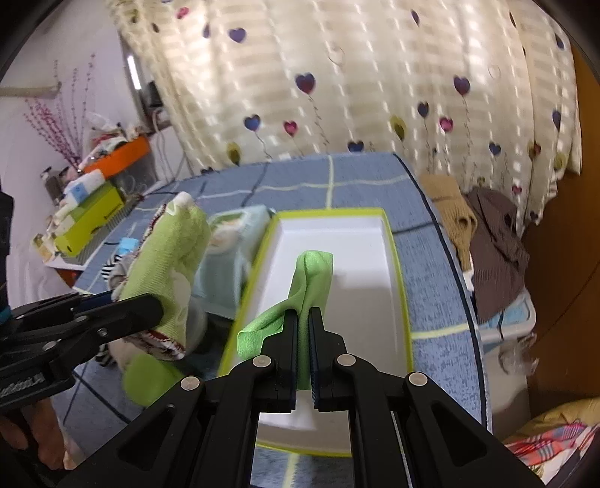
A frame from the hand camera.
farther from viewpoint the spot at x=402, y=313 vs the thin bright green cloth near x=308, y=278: The spot at x=402, y=313.
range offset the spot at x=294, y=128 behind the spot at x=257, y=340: 474 mm.
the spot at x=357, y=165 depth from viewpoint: 486 mm.
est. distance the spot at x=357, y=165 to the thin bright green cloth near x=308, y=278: 430 mm.
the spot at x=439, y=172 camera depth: 597 mm.
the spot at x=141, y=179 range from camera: 713 mm.
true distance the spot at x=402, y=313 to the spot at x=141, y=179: 947 mm.
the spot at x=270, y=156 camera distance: 603 mm.
